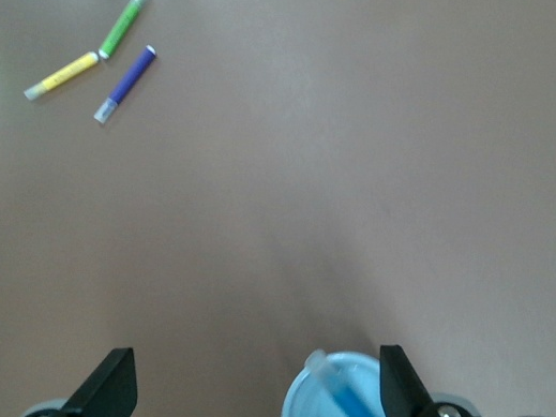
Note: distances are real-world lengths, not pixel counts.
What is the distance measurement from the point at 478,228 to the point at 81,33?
666mm

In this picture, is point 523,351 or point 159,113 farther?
point 159,113

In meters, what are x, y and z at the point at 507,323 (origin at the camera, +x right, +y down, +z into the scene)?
(0.194, 0.097, 0.346)

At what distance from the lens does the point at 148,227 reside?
498 mm

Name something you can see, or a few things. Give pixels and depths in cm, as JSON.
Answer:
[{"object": "blue marker", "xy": [355, 415], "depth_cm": 30.0}]

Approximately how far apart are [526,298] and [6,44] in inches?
34.63

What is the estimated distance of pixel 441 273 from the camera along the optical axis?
37.7 cm

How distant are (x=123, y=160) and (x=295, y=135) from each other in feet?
0.771

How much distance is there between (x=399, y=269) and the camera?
0.390 meters

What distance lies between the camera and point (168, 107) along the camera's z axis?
0.558 metres

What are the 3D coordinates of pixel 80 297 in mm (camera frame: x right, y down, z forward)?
(-232, 105, 491)

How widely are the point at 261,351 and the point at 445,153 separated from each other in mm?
268

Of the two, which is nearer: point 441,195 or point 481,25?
point 441,195

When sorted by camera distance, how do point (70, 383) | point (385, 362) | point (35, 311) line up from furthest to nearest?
point (35, 311) > point (70, 383) > point (385, 362)

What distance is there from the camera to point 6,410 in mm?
468

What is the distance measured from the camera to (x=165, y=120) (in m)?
0.552

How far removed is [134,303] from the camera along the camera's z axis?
46.5cm

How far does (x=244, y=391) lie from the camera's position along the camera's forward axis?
1.293 feet
